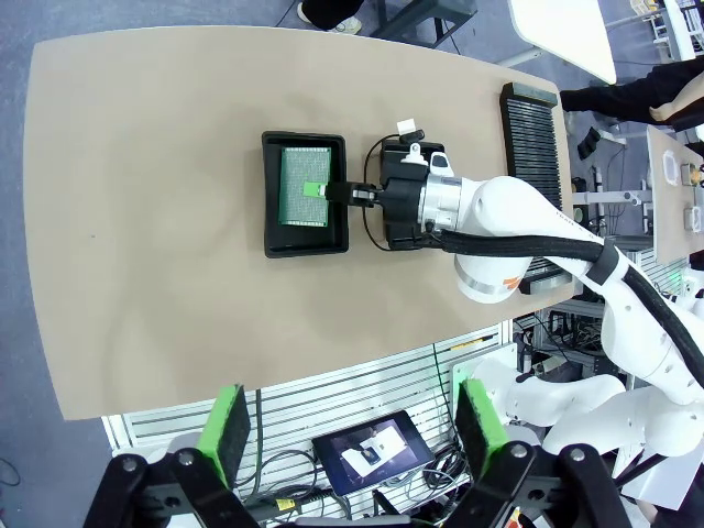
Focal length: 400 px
distance from camera to the spot at (150, 90)	502 millimeters
depth of the spot at (276, 494)	789 millimeters
the spot at (235, 145) distance to camera	571 millimeters
farther object (the spot at (607, 120) | the spot at (35, 112))	the spot at (607, 120)
lens-to-spot at (362, 325) distance	698 millimeters
sensor-to-spot at (43, 160) distance	438 millimeters
the spot at (150, 90) distance from the spot at (607, 120)	3340 millimeters
